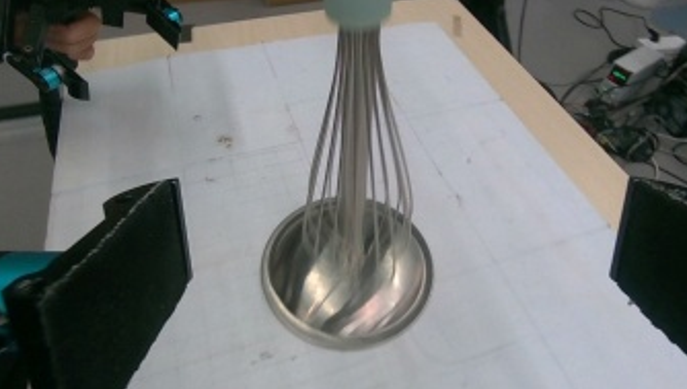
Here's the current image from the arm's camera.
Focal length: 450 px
depth from camera for the surface at <496, 27> 137.4 cm
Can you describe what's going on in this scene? A wire whisk stands upright in a small metal bowl on a table covered with white, creased paper. Dark gripper jaws frame the view on both sides, and part of another robotic device with a hand near it appears at the upper left. Tangled cables and a power strip lie in the background on the right.
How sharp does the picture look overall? Slightly soft and a bit grainy.
From the camera, how far is the surface at <685, 371>? 34.1 cm
Please report the distance between the lens and the surface at <85, 227>. 40.6 cm
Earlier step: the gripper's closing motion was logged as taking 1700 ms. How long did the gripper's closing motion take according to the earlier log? It took 1700 ms.
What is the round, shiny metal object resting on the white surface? A metal bowl.
From the camera, how far is the whisk @ <356, 136>? 27.5 cm
